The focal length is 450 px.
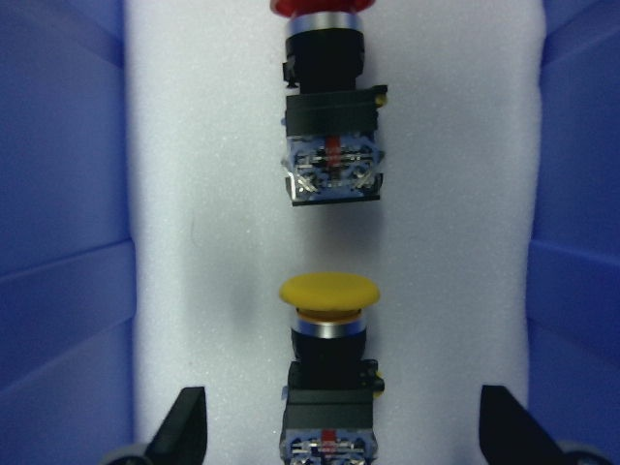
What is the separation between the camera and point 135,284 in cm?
19.5

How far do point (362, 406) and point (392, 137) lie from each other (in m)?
0.11

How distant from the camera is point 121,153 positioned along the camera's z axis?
18.6 centimetres

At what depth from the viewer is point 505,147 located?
0.18 m

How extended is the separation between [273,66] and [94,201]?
87 mm

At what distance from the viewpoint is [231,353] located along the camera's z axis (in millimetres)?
197

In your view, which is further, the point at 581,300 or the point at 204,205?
the point at 204,205

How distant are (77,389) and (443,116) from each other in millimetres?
172

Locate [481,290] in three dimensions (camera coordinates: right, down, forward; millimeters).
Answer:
(70, 25, 193)

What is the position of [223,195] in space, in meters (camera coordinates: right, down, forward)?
(-0.040, -0.016, 0.189)

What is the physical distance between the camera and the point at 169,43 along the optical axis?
18.2cm

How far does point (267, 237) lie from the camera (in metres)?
0.19

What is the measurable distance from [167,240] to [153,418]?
80 millimetres

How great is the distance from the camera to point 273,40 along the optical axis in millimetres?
182

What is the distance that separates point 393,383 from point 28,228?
0.497ft

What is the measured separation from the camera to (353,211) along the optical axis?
19.1 cm

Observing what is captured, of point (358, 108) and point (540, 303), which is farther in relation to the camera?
point (540, 303)

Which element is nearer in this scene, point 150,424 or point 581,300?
point 581,300

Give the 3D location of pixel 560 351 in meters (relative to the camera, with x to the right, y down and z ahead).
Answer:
(0.092, 0.045, 0.171)

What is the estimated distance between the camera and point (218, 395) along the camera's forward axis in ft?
0.65

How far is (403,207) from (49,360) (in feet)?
0.46
